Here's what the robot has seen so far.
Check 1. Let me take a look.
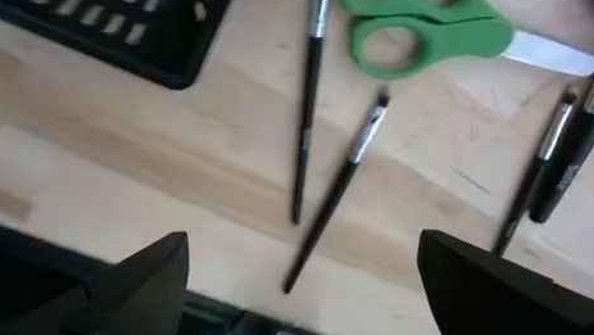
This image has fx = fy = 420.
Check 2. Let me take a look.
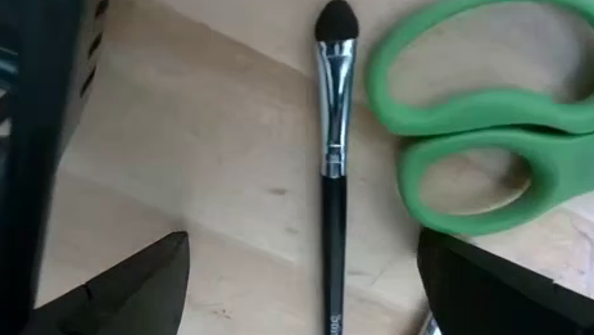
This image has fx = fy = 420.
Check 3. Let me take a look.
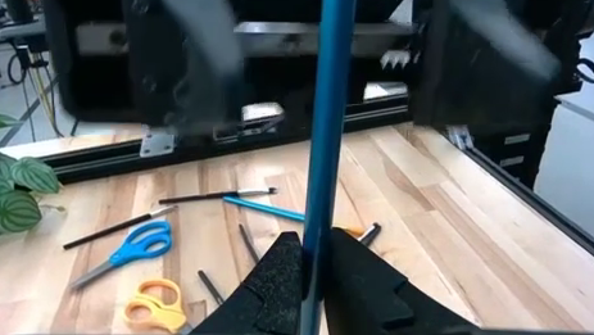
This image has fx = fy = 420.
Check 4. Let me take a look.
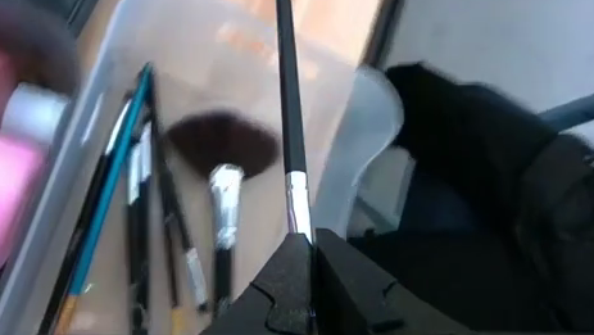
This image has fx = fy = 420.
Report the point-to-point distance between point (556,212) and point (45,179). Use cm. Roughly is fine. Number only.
65

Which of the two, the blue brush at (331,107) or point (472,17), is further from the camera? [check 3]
point (472,17)

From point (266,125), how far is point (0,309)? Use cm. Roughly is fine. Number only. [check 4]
18

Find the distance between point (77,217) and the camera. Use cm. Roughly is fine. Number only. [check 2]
10

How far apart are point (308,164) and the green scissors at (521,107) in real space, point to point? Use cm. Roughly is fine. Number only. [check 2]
5

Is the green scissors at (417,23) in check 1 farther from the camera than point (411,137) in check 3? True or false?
false

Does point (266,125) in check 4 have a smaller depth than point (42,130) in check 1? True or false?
false

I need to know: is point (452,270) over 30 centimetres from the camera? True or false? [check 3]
true

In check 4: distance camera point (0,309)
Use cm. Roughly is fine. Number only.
13

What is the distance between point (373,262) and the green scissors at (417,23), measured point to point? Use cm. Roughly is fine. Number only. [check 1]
15

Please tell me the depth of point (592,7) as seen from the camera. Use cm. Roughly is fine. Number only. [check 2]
8

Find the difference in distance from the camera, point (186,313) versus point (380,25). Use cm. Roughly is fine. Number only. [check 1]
9

